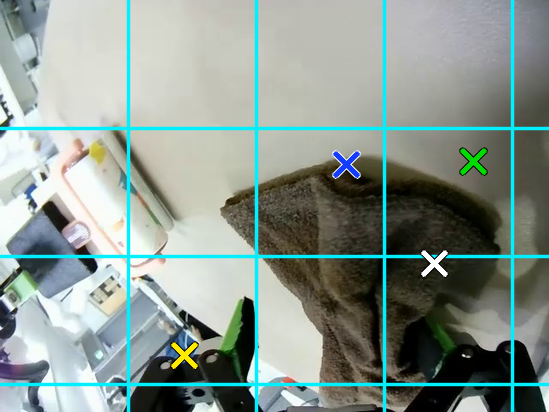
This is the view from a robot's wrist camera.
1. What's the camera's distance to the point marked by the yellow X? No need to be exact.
229 cm
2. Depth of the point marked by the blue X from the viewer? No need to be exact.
11 cm
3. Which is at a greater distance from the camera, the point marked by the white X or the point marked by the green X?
The point marked by the white X
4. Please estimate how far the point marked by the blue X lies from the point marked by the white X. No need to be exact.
5 cm
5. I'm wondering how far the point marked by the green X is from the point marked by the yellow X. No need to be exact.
260 cm
